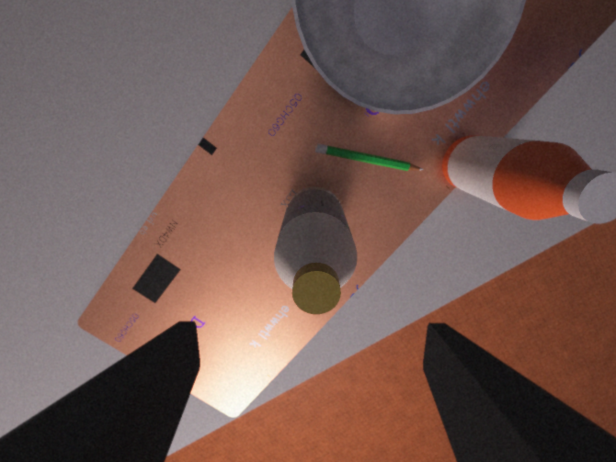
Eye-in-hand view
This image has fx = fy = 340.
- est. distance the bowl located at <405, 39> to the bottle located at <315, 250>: 0.233 meters.
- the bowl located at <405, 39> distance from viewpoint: 0.321 meters.
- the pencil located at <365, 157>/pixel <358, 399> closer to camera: The pencil located at <365, 157>.
